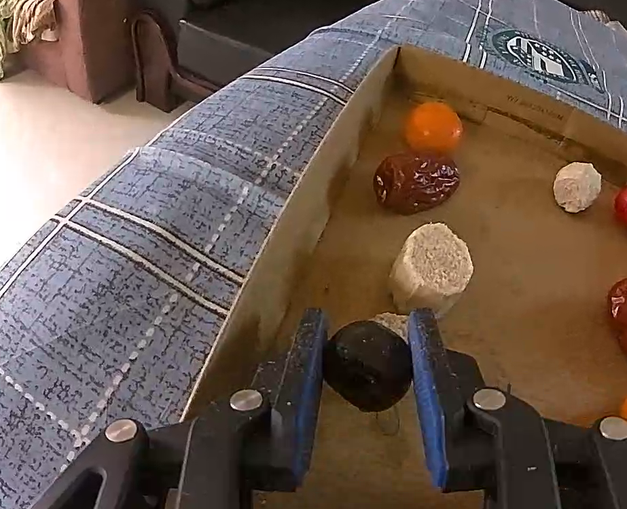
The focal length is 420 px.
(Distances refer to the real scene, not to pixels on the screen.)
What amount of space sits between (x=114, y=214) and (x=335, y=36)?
0.23 metres

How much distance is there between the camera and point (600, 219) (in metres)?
0.21

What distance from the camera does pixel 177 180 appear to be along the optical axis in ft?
0.60

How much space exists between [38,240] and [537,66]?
1.418 ft

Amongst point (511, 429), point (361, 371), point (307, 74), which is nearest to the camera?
point (511, 429)

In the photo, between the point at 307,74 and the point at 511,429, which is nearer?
the point at 511,429

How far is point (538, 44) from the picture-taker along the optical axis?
372 mm

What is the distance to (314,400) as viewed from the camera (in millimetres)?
91

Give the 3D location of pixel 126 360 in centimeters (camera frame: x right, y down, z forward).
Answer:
(-6.7, 3.9, 13.5)

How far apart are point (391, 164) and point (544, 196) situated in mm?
105

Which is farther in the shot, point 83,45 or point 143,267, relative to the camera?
point 83,45

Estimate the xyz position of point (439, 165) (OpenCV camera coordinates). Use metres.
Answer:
(0.060, -0.042, 0.191)

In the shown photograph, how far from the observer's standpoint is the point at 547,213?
0.679 ft

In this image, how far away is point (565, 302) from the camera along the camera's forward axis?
0.17m

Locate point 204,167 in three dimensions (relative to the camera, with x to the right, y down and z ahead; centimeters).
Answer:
(-5.2, -4.0, 19.1)

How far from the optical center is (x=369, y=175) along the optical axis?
0.20 metres

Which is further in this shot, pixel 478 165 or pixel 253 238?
pixel 478 165

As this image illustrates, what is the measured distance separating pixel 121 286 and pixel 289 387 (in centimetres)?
9.3

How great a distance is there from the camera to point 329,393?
0.446 ft

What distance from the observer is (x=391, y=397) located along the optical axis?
11.1cm

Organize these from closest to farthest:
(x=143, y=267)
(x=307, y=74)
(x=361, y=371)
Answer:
1. (x=361, y=371)
2. (x=143, y=267)
3. (x=307, y=74)

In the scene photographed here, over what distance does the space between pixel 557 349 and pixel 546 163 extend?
0.456ft

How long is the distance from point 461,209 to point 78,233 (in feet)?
0.60
